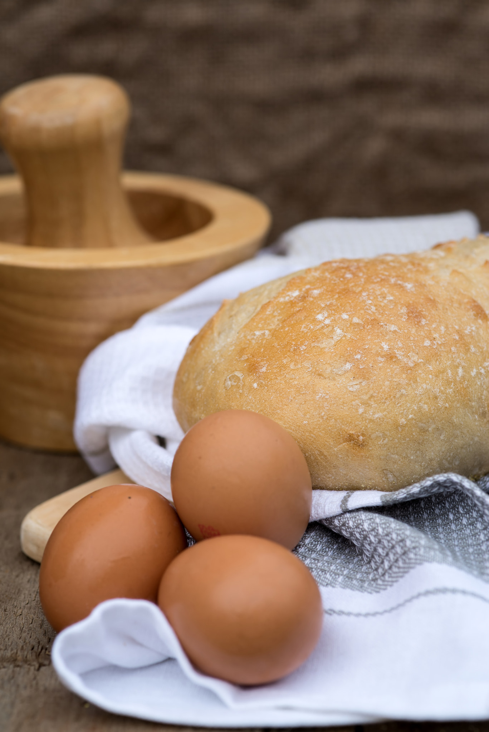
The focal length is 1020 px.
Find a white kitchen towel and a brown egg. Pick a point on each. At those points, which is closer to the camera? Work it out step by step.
White kitchen towel: at (171, 326), depth ~ 45.5 cm
Brown egg: at (243, 607), depth ~ 30.8 cm
Comparison: 30.8 < 45.5
Closer to the camera: brown egg
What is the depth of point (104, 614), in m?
0.320
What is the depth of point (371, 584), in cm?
35.4
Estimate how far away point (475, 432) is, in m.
0.380
